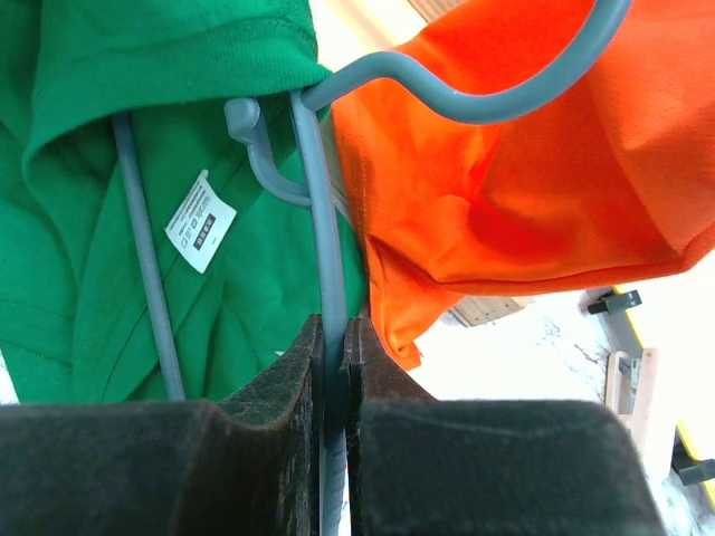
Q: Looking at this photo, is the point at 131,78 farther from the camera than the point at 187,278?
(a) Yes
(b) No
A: b
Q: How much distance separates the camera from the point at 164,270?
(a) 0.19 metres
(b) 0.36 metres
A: a
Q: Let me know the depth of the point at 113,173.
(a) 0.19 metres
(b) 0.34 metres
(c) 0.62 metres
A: a
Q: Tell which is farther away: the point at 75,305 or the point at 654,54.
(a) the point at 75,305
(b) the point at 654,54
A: a
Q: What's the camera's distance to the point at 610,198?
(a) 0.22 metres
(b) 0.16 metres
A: b
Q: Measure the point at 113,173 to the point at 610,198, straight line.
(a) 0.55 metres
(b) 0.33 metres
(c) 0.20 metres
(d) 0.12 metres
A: c
